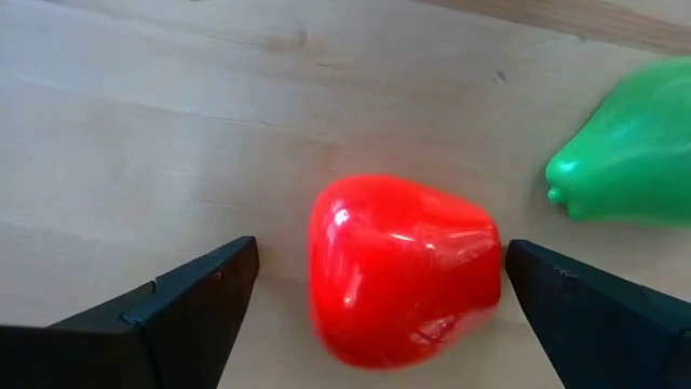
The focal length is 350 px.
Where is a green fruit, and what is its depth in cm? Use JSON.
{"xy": [637, 146], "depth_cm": 8.6}
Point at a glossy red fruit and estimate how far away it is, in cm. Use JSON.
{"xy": [405, 269], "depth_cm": 8.3}
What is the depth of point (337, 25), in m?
0.095
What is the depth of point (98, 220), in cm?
10.4
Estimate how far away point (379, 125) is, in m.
0.099
